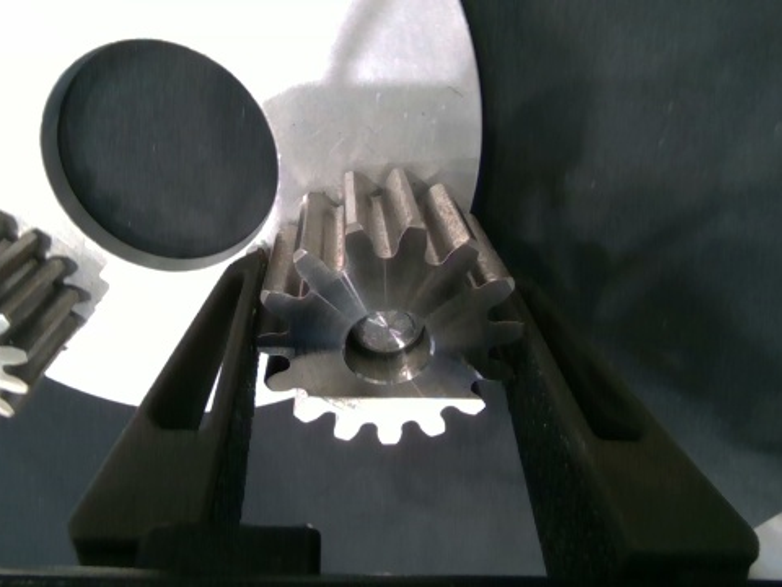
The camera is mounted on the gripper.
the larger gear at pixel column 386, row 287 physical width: 5cm
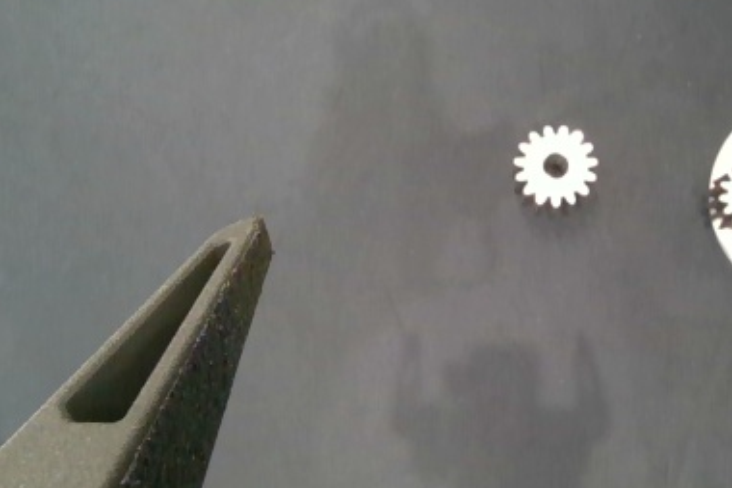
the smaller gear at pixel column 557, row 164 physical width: 5cm
